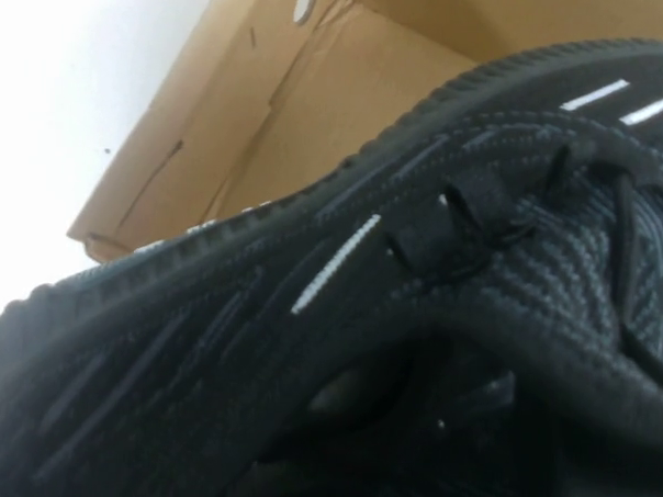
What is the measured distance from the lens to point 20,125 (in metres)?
0.41

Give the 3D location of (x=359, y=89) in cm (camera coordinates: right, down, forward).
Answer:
(1.7, -9.6, 39.9)

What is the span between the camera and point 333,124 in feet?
1.30

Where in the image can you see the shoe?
(338, 319)

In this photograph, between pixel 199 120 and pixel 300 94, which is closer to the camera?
pixel 199 120

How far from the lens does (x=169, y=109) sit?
0.27 metres

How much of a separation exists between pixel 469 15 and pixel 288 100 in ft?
0.37

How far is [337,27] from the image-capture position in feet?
1.33

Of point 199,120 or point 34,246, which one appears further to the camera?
point 34,246

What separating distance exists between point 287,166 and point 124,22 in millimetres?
142

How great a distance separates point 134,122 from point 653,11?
0.29m

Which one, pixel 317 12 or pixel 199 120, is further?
pixel 317 12

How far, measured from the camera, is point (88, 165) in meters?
0.40

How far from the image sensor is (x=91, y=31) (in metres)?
0.42

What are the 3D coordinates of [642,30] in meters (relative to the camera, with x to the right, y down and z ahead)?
(0.144, -0.101, 0.314)

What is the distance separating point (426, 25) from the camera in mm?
392

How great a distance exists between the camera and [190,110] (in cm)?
28.0

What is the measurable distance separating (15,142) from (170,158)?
18.2 centimetres
